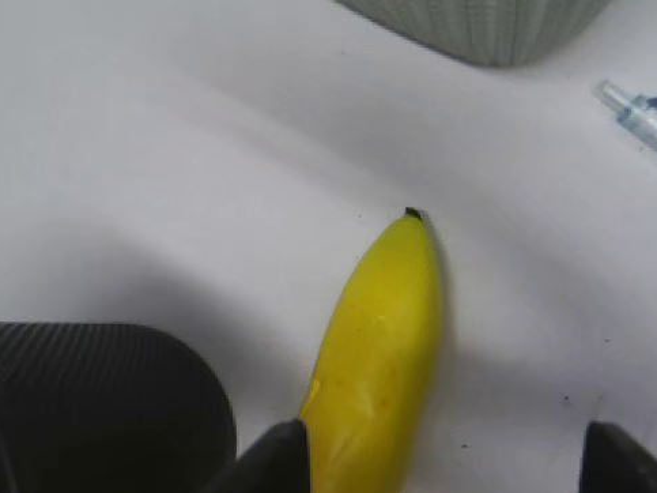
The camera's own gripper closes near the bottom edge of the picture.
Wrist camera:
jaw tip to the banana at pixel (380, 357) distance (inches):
2.8
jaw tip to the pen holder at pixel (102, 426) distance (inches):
2.9
